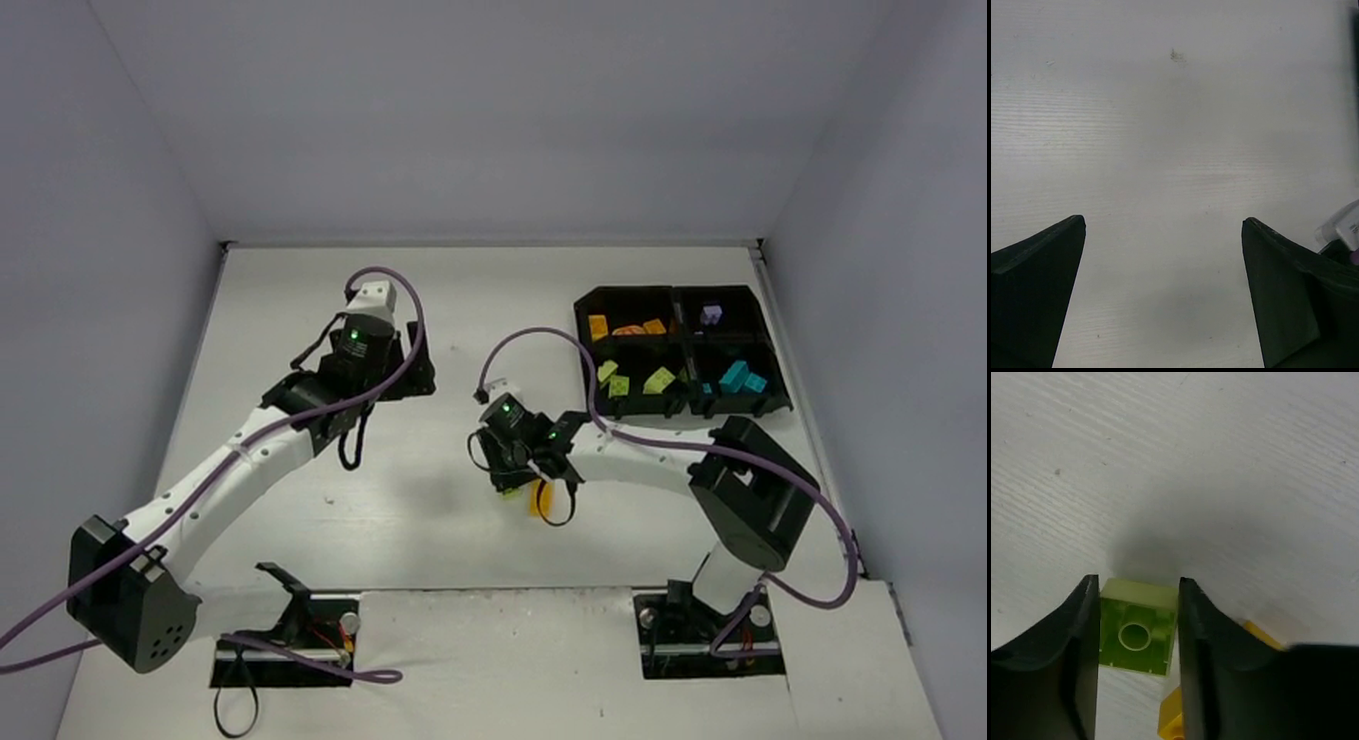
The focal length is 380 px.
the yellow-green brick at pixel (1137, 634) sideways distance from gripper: left: 1 mm
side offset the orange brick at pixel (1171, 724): right: 14 mm
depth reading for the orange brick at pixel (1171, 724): 163 mm
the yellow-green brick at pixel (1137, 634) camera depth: 142 mm
